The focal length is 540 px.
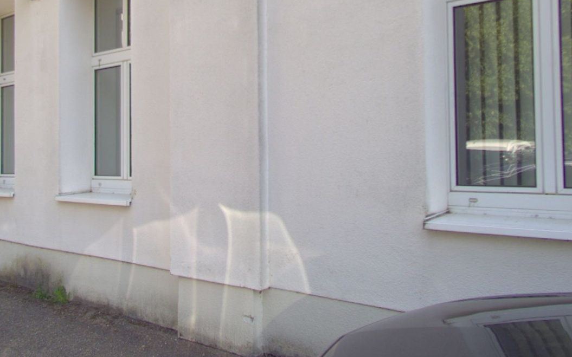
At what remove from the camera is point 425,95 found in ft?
10.5

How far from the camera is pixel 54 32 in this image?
527 centimetres

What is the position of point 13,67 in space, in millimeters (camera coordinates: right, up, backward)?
(-3685, 1441, -6922)

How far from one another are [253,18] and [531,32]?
74.2 inches

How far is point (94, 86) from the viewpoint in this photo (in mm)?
5539

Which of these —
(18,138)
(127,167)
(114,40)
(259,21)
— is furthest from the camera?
(18,138)

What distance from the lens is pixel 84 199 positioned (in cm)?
553

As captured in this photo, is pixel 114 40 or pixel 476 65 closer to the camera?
pixel 476 65

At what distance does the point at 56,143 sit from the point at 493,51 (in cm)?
403

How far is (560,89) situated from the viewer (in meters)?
3.17

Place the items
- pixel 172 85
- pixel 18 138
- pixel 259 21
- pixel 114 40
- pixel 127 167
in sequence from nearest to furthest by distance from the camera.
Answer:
pixel 259 21 < pixel 172 85 < pixel 127 167 < pixel 114 40 < pixel 18 138

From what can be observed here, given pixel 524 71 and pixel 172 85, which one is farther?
pixel 172 85

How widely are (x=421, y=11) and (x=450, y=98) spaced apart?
1.91ft

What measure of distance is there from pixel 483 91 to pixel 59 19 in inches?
159

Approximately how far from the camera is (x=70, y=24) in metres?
5.34

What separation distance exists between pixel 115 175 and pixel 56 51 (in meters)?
1.48

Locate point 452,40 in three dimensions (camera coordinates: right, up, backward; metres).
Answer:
(1.03, 0.84, -3.46)

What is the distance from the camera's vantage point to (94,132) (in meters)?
5.55

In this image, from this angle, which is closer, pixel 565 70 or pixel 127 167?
pixel 565 70

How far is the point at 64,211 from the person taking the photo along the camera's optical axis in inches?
205

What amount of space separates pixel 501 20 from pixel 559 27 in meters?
0.69

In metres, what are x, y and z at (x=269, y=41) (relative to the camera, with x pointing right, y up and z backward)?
(-0.12, 0.94, -3.79)

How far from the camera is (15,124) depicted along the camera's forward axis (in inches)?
224
